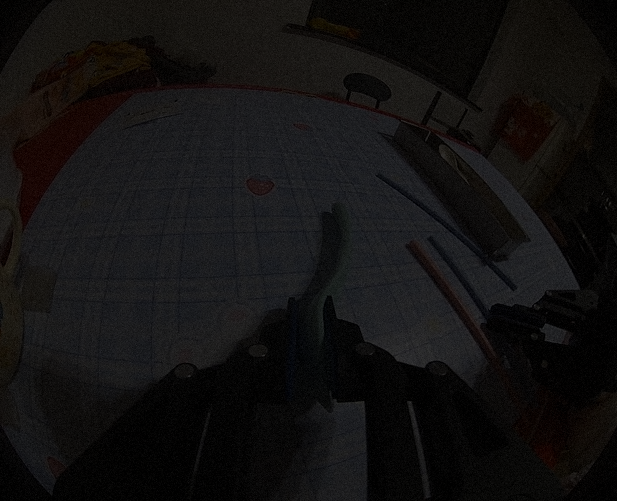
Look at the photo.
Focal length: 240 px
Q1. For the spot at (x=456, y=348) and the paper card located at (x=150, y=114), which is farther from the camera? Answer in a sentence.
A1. Between the spot at (x=456, y=348) and the paper card located at (x=150, y=114), the greater distance from the camera belongs to the paper card located at (x=150, y=114).

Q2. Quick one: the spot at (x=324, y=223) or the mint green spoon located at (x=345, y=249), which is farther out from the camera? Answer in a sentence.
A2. Between the mint green spoon located at (x=345, y=249) and the spot at (x=324, y=223), the object deeper in the scene is the spot at (x=324, y=223).

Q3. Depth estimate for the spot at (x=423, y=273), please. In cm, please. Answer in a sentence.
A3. Measured from the camera, the spot at (x=423, y=273) is 18.0 cm away.

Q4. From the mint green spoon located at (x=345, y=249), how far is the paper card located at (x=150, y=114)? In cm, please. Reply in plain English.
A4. Straight-line distance, the mint green spoon located at (x=345, y=249) to the paper card located at (x=150, y=114): 31.4 cm.

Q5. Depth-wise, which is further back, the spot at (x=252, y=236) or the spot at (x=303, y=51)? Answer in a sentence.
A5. Of the spot at (x=252, y=236) and the spot at (x=303, y=51), the camera is farther from the spot at (x=303, y=51).

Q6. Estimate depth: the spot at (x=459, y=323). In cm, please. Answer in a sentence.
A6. The estimated depth of the spot at (x=459, y=323) from the camera is 15.6 cm.

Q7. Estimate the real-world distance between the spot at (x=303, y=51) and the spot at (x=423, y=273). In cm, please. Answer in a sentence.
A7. Between the spot at (x=303, y=51) and the spot at (x=423, y=273), the distance is 121.1 cm.

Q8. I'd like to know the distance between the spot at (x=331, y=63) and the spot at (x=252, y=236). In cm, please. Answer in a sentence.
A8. The real-world distance between the spot at (x=331, y=63) and the spot at (x=252, y=236) is approximately 124.0 cm.

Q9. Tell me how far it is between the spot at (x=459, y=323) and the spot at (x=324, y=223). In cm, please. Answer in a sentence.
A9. A string stretched from the spot at (x=459, y=323) to the spot at (x=324, y=223) would measure 13.8 cm.

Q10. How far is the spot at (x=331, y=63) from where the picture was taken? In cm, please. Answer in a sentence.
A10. Seen from the camera, the spot at (x=331, y=63) lies at a depth of 95.4 cm.

